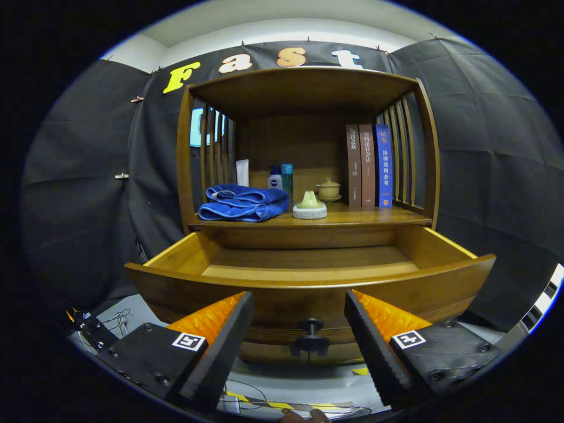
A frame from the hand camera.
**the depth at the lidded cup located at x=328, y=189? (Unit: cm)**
58.0

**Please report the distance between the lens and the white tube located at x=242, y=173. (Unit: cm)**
62.9

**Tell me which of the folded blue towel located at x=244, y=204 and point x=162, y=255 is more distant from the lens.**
folded blue towel located at x=244, y=204

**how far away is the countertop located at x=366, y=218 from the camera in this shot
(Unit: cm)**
36.7

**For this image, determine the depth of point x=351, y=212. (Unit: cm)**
43.0

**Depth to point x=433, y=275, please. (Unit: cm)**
14.7

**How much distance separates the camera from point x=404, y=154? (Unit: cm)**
42.7

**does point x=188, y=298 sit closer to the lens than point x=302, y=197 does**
yes

